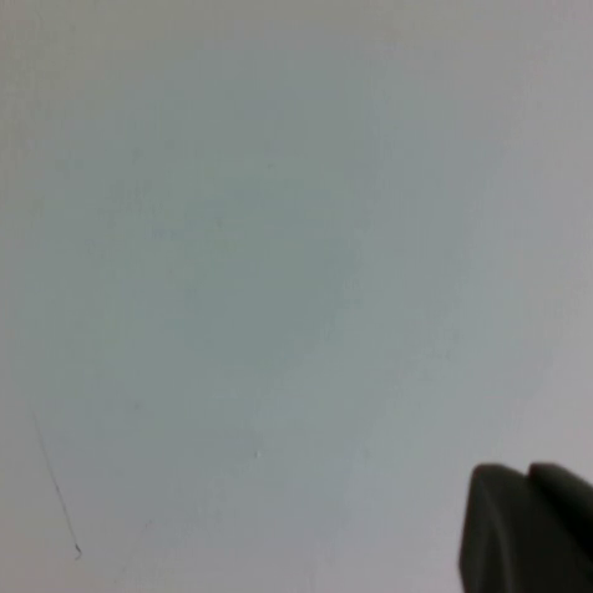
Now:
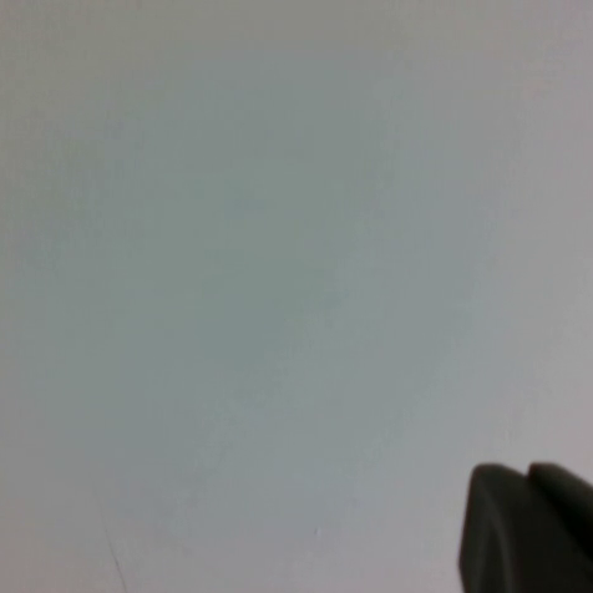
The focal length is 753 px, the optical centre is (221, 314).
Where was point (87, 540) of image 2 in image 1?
[26, 466]
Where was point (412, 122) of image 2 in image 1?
[359, 34]
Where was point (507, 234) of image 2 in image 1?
[452, 154]
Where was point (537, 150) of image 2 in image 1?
[484, 66]
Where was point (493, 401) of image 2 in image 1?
[433, 324]
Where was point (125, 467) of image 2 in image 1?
[64, 393]
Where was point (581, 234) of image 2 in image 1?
[524, 155]
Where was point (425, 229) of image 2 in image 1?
[370, 148]
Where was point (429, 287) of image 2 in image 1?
[372, 208]
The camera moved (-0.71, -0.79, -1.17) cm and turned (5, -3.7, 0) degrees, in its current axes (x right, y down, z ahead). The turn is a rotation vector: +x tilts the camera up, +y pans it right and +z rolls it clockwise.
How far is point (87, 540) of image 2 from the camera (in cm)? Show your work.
In image 1: (26, 466)
Lens distortion: small
Corrected for the turn = (26, 466) rotated by (-5, 3.7, 0) degrees = (74, 533)
Parallax in x = 74 - 87 = -13 px
Pixels from centre = 74 - 221 = -147 px
Depth = (focal length * move right - pixels from centre * move ahead) / parallax = (753 * (-0.71) - (-147) * (-1.17)) / (-13) = (-534.63 - 171.99) / (-13) = -706.62 / (-13) = 54.4 cm
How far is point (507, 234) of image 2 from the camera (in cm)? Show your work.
In image 1: (452, 154)
Lens distortion: small
Corrected for the turn = (452, 154) rotated by (-5, 3.7, 0) degrees = (503, 219)
Parallax in y = 219 - 234 = -15 px
Pixels from centre = 219 - 314 = -95 px
Depth = (focal length * move down - pixels from centre * move ahead) / parallax = (753 * (-0.79) - (-95) * (-1.17)) / (-15) = (-594.87 - 111.15) / (-15) = -706.02 / (-15) = 47.1 cm
